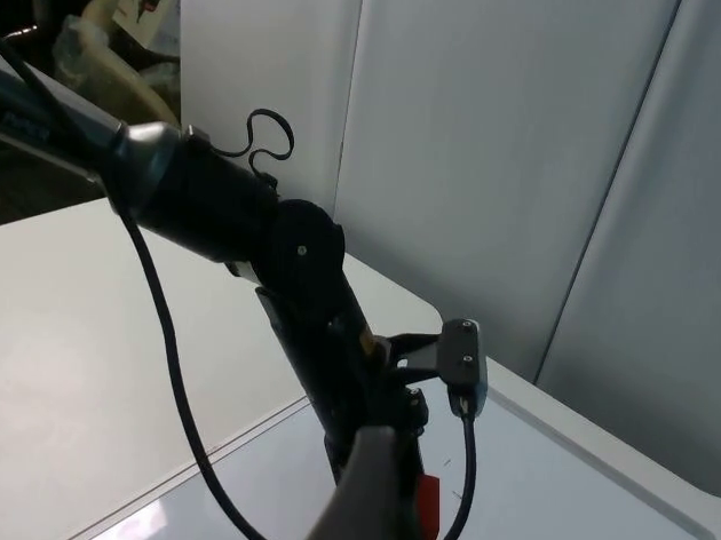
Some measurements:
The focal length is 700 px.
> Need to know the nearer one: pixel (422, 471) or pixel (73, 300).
Pixel (422, 471).
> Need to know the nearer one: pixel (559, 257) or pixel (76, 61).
Pixel (559, 257).
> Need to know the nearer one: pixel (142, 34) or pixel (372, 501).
Pixel (372, 501).
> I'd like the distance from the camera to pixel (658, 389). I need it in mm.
771 millimetres.
